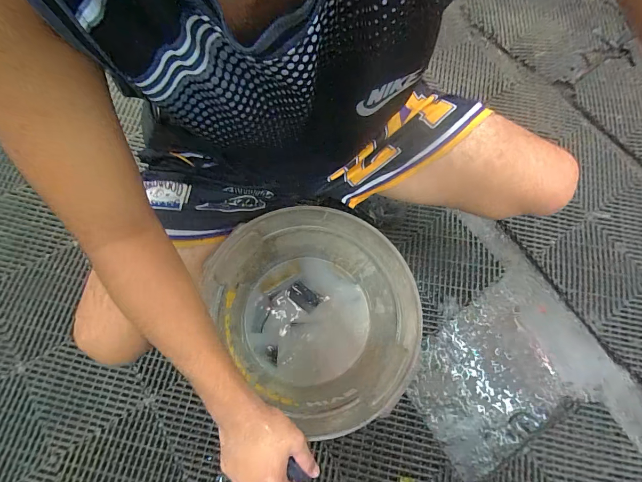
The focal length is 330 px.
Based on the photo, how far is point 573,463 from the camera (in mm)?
678

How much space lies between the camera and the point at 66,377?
0.681m

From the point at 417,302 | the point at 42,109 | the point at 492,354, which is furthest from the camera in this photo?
the point at 492,354

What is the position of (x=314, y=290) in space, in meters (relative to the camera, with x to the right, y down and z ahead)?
(-0.014, 0.107, 0.713)

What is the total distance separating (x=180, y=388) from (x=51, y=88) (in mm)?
641

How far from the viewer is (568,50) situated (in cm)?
94.2

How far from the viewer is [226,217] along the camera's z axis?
0.502 meters

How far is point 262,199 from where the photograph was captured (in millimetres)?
521

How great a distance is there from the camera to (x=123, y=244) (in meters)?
0.301

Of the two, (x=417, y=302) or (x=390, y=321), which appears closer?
(x=417, y=302)

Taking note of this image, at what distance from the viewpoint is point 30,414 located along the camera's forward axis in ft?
2.138

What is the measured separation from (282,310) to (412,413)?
0.349 metres

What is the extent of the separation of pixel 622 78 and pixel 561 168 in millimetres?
718

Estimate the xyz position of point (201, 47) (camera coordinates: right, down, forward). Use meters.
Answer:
(-0.078, -0.127, 0.216)

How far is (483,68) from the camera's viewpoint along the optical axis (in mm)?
923

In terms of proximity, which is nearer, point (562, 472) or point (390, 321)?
point (390, 321)

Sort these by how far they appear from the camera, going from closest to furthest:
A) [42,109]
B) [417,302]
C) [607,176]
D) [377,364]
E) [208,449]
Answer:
[42,109]
[417,302]
[377,364]
[208,449]
[607,176]

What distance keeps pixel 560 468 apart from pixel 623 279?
1.482 feet

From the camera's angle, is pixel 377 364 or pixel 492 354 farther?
pixel 492 354

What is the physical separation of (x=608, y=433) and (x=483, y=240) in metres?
0.468

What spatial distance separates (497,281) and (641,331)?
1.100 ft

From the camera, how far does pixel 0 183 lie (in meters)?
0.776

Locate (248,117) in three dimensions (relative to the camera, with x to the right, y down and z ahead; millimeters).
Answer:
(-60, -102, 272)
